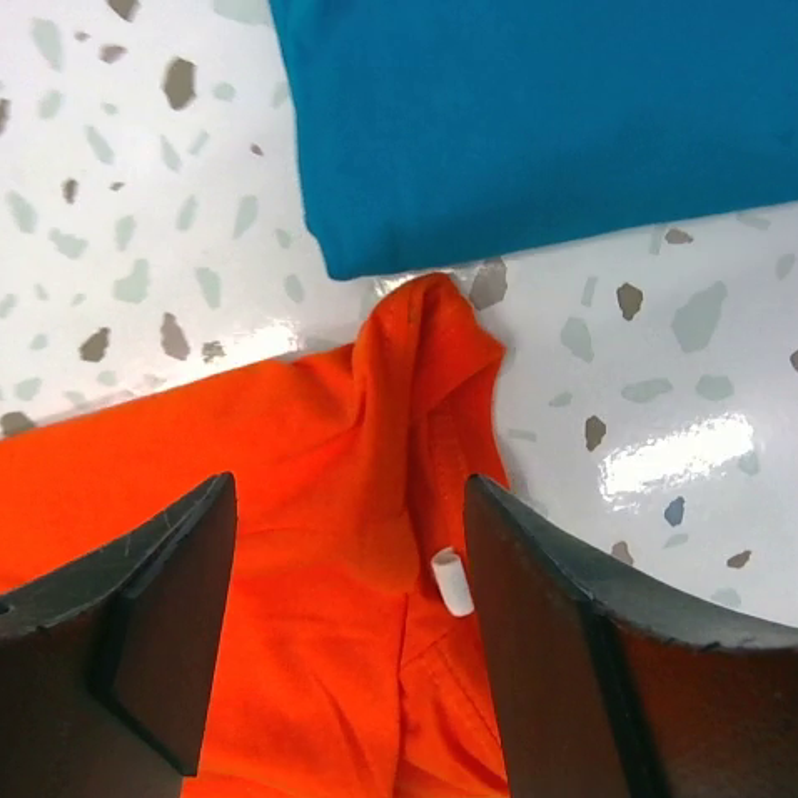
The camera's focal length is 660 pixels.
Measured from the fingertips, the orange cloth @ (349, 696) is 0.161 meters away.
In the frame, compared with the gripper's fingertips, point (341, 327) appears higher.
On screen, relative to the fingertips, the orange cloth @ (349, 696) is lower.
